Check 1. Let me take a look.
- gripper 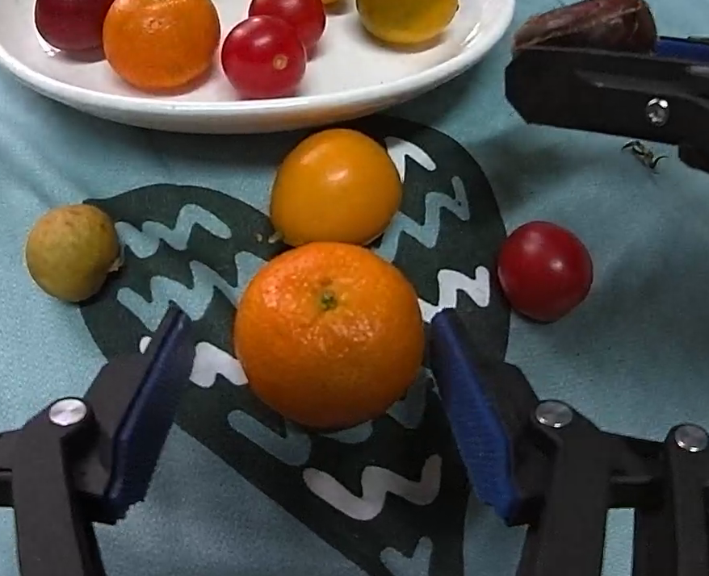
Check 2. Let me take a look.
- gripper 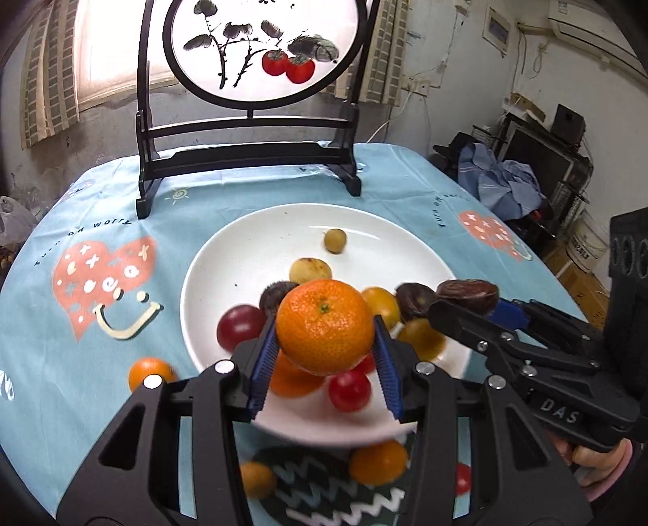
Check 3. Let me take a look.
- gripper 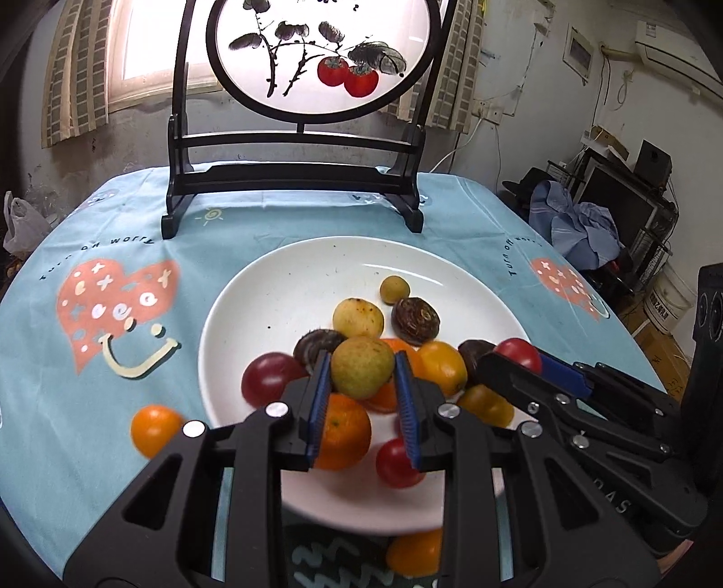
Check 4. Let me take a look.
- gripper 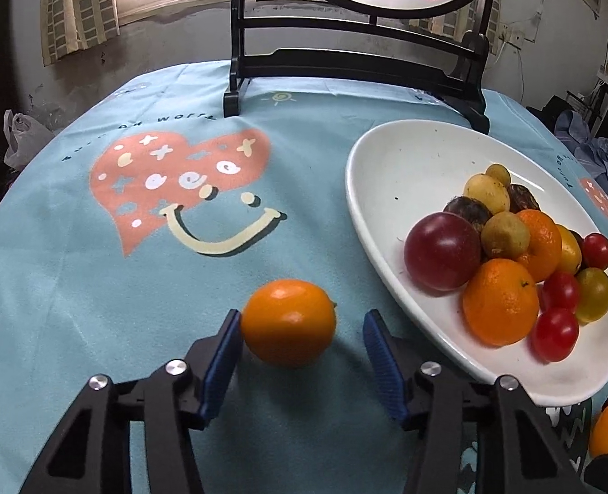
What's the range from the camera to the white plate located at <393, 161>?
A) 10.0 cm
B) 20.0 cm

B

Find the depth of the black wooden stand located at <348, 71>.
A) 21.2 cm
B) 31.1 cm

B

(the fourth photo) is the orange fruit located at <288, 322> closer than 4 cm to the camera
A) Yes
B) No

B

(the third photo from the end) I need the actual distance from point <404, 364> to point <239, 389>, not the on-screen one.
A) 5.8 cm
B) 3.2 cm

A

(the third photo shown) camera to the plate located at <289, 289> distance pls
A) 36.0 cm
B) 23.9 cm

B

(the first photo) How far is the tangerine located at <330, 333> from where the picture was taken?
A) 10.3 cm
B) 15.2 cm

A

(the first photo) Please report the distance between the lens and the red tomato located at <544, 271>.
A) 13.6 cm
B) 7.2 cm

A

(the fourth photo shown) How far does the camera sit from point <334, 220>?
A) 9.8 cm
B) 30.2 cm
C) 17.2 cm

C

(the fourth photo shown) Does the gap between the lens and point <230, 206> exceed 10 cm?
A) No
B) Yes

B

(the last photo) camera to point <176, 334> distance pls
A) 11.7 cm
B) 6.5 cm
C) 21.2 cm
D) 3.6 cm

A

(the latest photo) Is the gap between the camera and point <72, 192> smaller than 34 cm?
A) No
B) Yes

B

